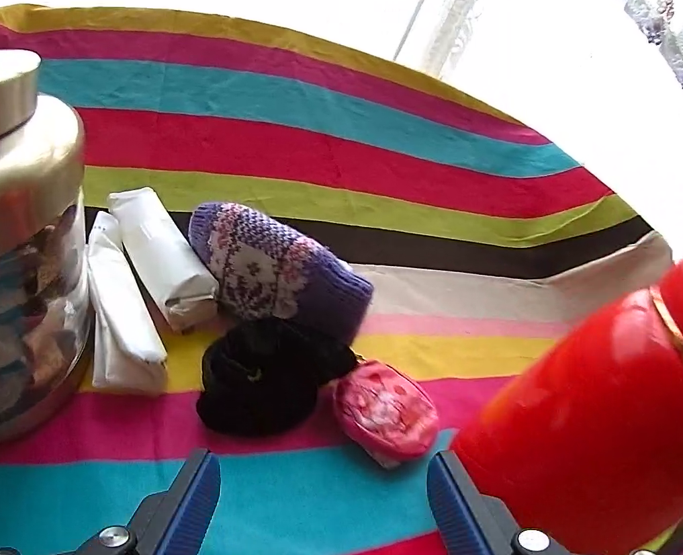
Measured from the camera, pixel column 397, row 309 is 34.9 cm away.
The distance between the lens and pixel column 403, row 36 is 51.1 cm.
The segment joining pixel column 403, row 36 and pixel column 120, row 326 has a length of 52.6 cm.
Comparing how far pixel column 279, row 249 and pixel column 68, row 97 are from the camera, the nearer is pixel column 279, row 249.
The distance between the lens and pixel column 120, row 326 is 19.3 cm.
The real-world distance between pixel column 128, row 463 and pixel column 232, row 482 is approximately 5.5 cm.
